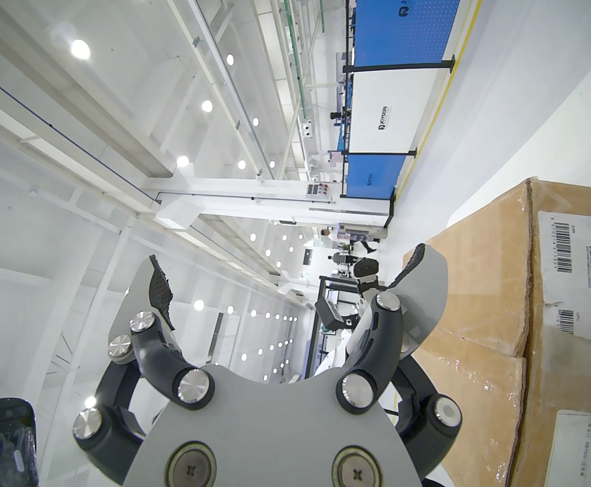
Depth comparison of the spot at (512, 135) and the spot at (434, 16): the farther is the spot at (434, 16).
Depth comparison of the spot at (450, 69) and the spot at (474, 138): the farther is the spot at (450, 69).
Seen from the camera, the spot at (483, 65) lies at a depth of 1.55 m.
The spot at (465, 169) lies at roughly 1.80 m from the camera.
The distance of the spot at (474, 138) from the spot at (434, 16) is about 1.34 m.
The distance from the camera to the spot at (474, 90) comes out to 1.70 m.
